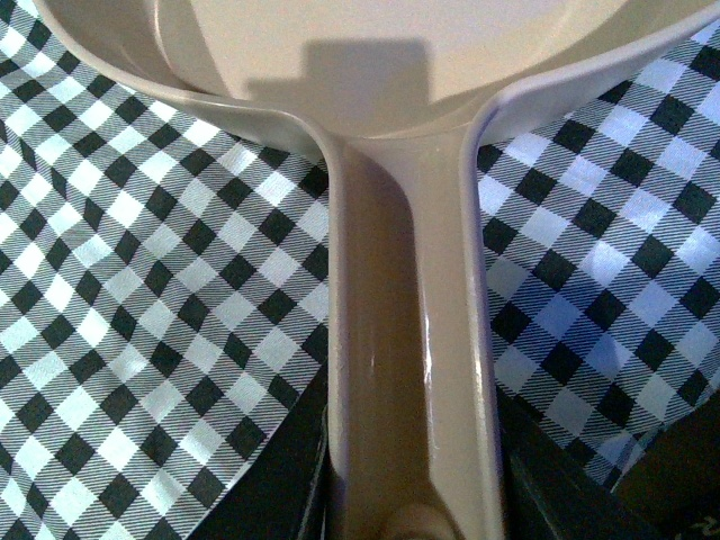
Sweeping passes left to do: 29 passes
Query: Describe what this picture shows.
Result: A shiny beige scoop-like object with a long channelled handle, which looks like a dustpan, is seen from above over a black and white checked cloth.
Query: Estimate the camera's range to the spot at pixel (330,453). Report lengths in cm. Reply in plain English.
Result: Looks like 7.3 cm.
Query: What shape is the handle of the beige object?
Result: Long, straight and channelled
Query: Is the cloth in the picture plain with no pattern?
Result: No, the cloth has a black and white checked pattern.
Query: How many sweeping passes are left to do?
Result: There are 29 passes left to do.
